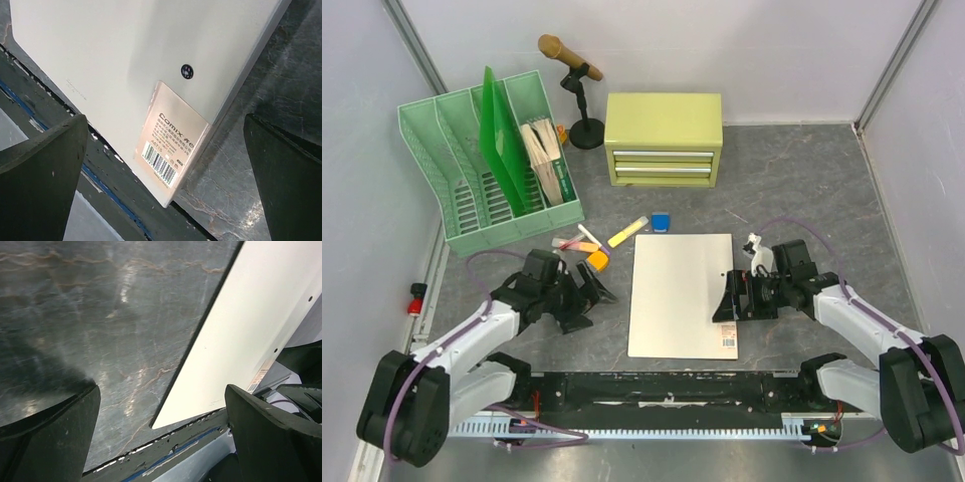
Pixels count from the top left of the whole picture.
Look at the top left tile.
Query: Along the approach axis only, how far from the fingertips to the small dark rivet at (187, 71) in cm?
Result: 1.6 cm or so.
Query: What's the left-right separation from the fingertips to the small dark rivet at (187, 71) in cm?
Result: 1.1 cm to the right, roughly.
